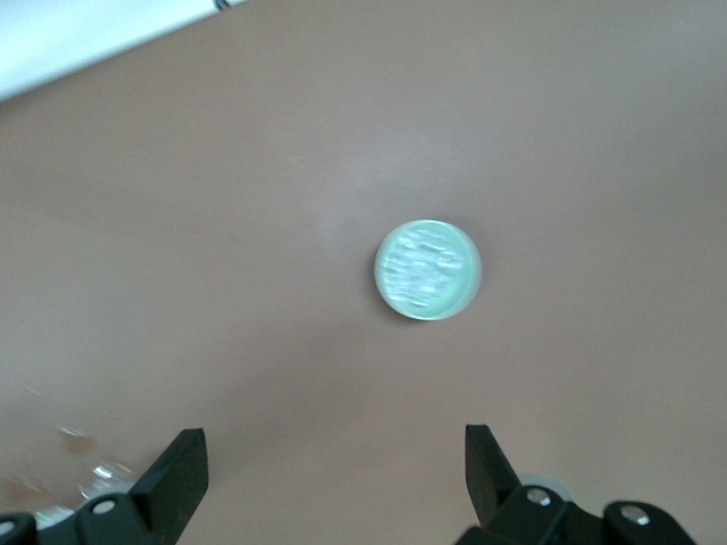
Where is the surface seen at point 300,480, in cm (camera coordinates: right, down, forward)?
(-9.7, 30.4, 64.4)

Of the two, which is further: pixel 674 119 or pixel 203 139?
pixel 674 119

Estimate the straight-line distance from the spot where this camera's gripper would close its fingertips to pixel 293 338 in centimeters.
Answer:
47.9

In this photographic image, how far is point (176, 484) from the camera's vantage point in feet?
0.41

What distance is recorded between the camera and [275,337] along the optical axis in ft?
2.07

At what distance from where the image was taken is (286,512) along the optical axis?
0.65 meters

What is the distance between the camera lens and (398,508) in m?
0.66

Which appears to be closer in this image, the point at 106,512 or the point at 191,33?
the point at 106,512

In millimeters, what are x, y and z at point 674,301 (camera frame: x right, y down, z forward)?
(479, 42, 677)

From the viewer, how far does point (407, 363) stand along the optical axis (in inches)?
25.49

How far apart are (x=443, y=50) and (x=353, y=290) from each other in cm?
36.8

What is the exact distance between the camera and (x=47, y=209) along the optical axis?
0.59 metres

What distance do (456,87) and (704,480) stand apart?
73.1 cm

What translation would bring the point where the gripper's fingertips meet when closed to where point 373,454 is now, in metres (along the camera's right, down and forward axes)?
(0.021, 0.208, 0.487)

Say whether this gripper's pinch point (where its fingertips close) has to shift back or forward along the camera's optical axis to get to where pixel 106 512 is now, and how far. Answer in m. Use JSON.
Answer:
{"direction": "back", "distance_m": 0.063}

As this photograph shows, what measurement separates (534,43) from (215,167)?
19.49 inches

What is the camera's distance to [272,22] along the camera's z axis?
0.61 m

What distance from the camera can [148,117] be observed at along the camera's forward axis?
0.60m

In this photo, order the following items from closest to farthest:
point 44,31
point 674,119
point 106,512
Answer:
point 106,512 < point 44,31 < point 674,119

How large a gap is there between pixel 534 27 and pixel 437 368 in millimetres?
520

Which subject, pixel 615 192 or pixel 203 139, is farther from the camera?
pixel 615 192

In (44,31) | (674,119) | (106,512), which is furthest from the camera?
(674,119)

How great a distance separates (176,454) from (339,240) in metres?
0.51

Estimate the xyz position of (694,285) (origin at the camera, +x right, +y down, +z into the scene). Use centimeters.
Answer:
(51.2, 1.8, 67.9)

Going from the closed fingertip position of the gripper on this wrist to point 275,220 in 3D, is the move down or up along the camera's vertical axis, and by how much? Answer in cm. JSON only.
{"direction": "up", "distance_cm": 13.5}

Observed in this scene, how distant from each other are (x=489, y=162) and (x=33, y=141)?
633mm

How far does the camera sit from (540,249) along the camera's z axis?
2.151ft
